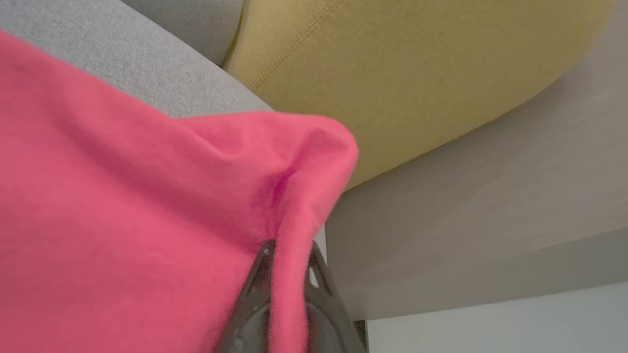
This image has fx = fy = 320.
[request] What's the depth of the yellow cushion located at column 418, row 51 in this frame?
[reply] The yellow cushion located at column 418, row 51 lies at roughly 36.9 centimetres from the camera.
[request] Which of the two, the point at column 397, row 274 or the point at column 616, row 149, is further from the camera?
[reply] Between the point at column 397, row 274 and the point at column 616, row 149, the greater distance from the camera belongs to the point at column 397, row 274.
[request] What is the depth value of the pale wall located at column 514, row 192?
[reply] The pale wall located at column 514, row 192 has a depth from the camera of 42.8 centimetres.
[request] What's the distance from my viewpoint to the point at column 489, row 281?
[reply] Seen from the camera, the point at column 489, row 281 lies at a depth of 47.6 centimetres.
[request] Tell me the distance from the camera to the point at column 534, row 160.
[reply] The camera sees the point at column 534, row 160 at a depth of 42.6 centimetres.
